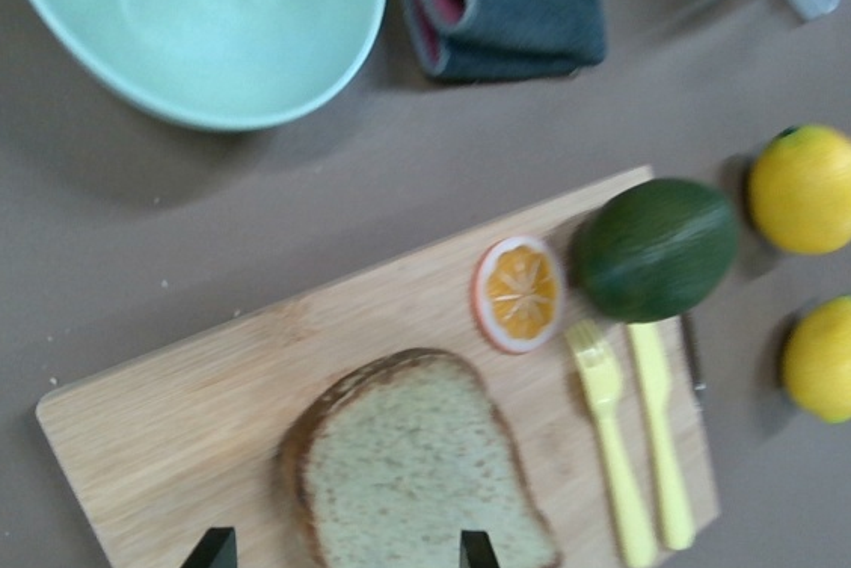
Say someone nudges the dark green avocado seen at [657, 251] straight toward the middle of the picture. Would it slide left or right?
left
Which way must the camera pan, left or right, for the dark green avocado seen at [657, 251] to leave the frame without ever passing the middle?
left
